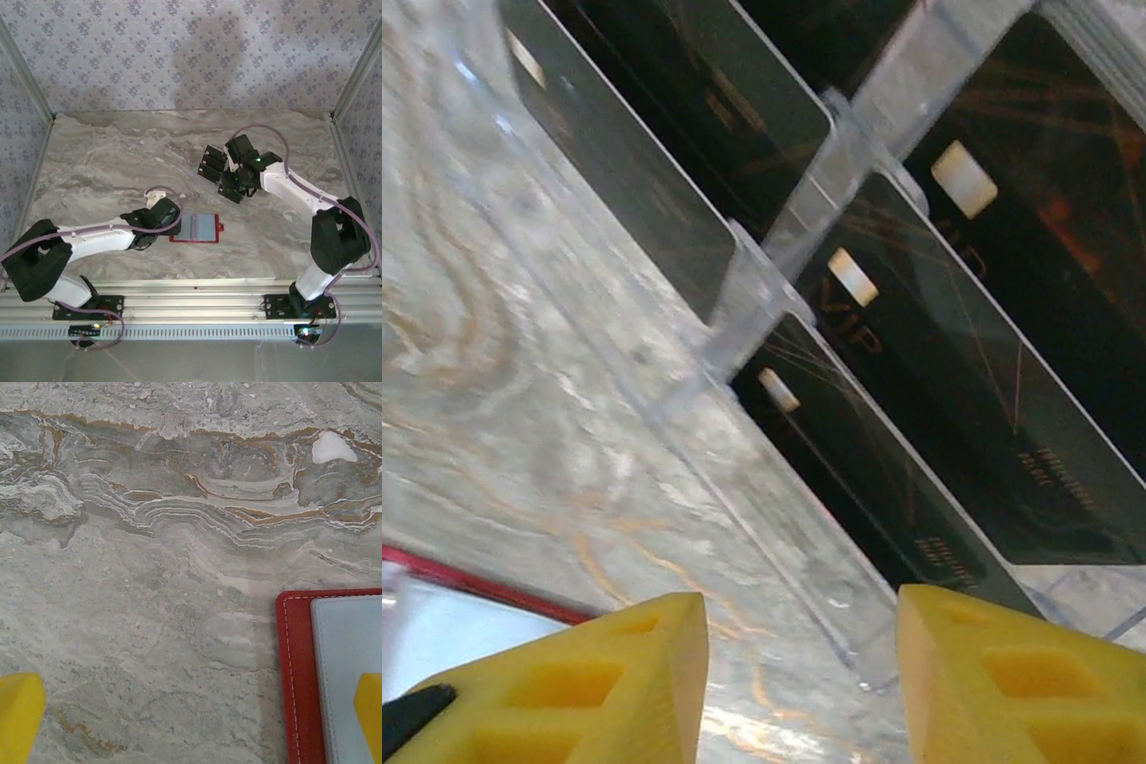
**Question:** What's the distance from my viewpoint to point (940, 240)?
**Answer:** Approximately 10.4 cm.

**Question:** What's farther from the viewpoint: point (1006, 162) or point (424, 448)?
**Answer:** It would be point (424, 448).

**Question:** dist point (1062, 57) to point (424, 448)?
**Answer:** Roughly 20.7 cm.

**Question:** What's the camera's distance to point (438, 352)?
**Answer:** Estimated at 20.7 cm.

